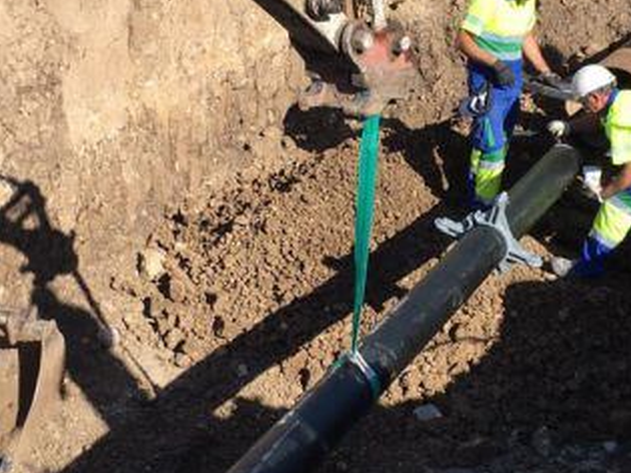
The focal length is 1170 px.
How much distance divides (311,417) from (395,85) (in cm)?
149

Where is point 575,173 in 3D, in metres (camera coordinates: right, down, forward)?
(1.46, -0.35, 6.52)

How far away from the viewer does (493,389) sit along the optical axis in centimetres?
596

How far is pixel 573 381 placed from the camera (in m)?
5.94

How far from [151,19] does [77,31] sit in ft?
1.88

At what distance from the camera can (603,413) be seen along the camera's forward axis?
18.9 feet

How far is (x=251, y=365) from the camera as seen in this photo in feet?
20.5

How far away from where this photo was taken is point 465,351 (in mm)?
6195

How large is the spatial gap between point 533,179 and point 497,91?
112cm

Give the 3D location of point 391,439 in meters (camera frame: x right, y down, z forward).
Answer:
(0.38, 1.01, 5.73)

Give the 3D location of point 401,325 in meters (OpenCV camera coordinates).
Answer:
(0.35, 0.37, 4.76)

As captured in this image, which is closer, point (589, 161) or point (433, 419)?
point (433, 419)

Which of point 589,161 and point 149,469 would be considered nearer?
point 149,469

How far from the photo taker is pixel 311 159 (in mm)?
7615

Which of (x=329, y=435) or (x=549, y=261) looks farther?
(x=549, y=261)

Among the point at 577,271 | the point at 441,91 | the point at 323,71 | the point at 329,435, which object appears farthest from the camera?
the point at 441,91

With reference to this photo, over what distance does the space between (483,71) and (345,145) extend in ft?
3.29

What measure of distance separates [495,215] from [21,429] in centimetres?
253

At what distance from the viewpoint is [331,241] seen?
6.86m

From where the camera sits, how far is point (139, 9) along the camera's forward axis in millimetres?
6876

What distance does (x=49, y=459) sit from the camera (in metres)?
5.74

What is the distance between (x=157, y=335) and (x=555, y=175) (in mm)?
2353

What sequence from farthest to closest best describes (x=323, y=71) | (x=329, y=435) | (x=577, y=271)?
(x=577, y=271), (x=323, y=71), (x=329, y=435)
